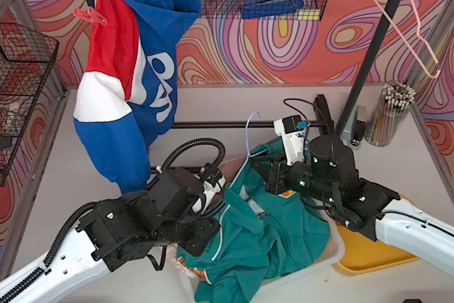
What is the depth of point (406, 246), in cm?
53.6
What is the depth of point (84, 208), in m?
0.501
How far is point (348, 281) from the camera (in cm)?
83.7
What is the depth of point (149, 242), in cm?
49.8
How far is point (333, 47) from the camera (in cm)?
116.6
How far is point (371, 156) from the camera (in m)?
1.075
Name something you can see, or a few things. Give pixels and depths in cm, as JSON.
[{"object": "blue red white jacket", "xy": [120, 107], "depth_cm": 57.4}, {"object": "red clothespin on blue jacket", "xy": [93, 16], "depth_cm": 53.9}, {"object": "cup of pencils", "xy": [397, 98], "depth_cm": 94.5}, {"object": "blue object in back basket", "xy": [292, 3], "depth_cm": 88.1}]
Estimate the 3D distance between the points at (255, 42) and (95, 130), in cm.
70.1
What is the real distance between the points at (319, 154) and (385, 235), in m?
0.152
